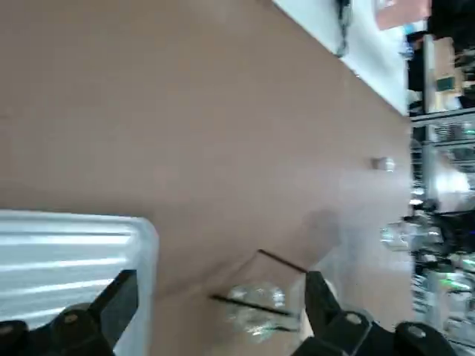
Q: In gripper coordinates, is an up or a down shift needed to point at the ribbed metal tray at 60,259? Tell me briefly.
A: It's down.
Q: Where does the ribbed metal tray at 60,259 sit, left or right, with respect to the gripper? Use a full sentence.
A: Relative to the gripper, the ribbed metal tray at 60,259 is on the left.
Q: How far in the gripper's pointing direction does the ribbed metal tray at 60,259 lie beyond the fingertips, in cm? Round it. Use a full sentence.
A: The remaining forward travel before the fingers are even with the ribbed metal tray at 60,259 is 9cm.
